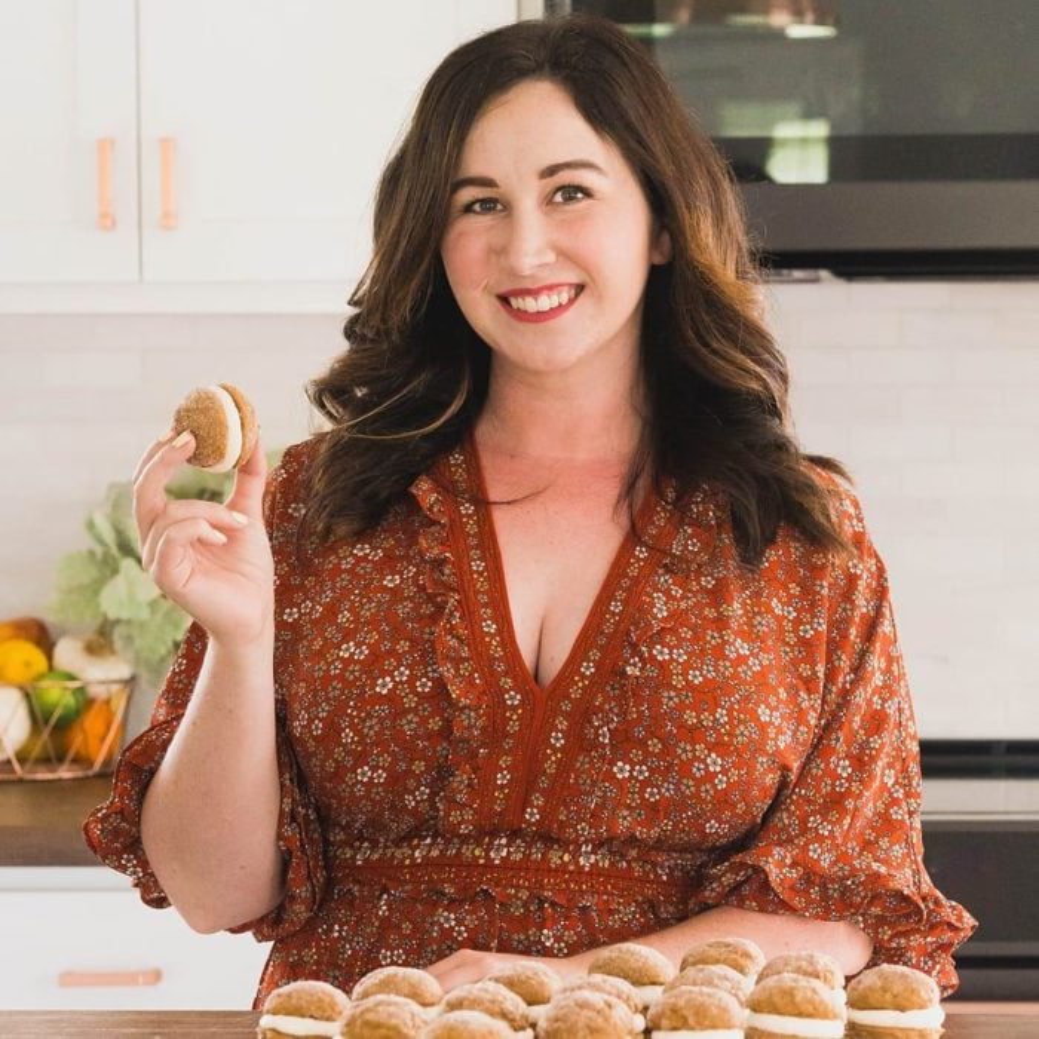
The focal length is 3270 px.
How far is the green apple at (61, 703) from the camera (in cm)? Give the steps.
Endpoints: (28, 699), (88, 699)
Physical size ≈ 8.3 cm
Size in the image = 88 - 28 = 60 px
Distance = focal length × physical size / size in the image = 3270 × 8.3 / 60 = 452.4 cm
